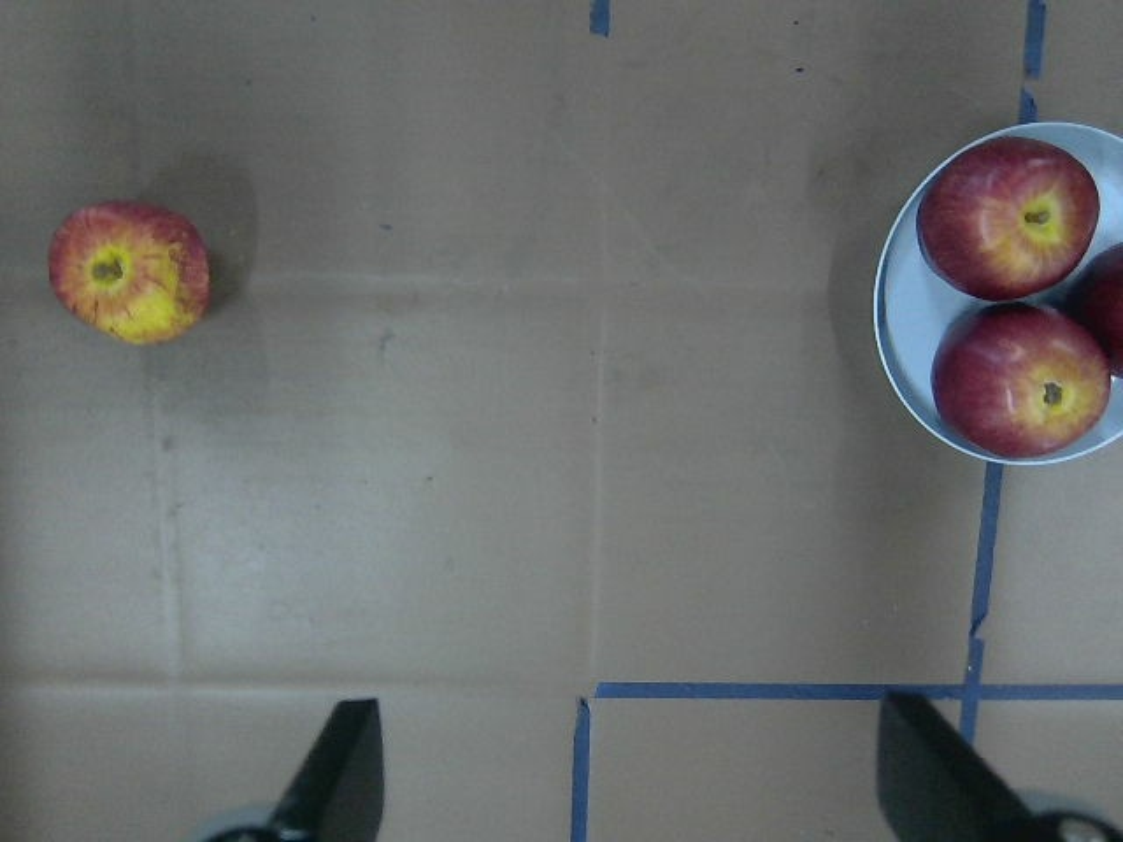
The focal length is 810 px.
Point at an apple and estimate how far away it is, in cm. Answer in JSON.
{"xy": [127, 262], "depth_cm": 38.6}
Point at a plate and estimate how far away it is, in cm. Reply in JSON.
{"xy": [918, 302], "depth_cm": 45.0}
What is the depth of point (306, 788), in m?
0.11
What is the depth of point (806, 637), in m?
0.48
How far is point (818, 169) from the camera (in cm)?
44.4
